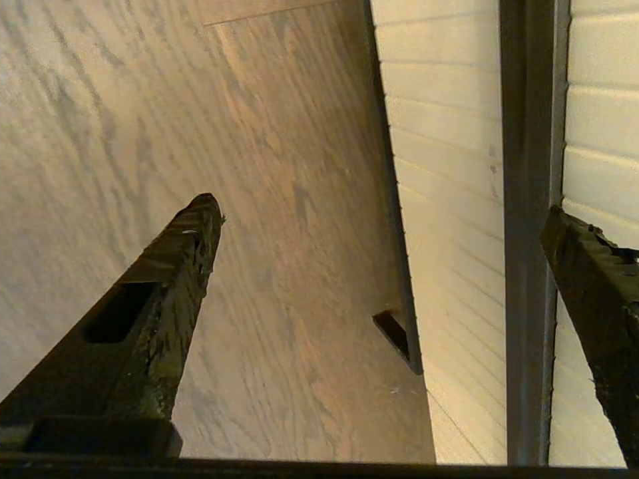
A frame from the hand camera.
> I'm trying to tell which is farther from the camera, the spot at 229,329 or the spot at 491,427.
spot at 229,329
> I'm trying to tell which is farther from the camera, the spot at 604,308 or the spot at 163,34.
spot at 163,34
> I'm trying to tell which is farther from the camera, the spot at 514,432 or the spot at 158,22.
spot at 158,22
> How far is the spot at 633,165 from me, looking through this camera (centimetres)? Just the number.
13.0
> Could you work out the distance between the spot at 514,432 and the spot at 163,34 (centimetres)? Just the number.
37.0
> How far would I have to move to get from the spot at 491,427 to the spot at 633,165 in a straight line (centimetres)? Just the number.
23.5
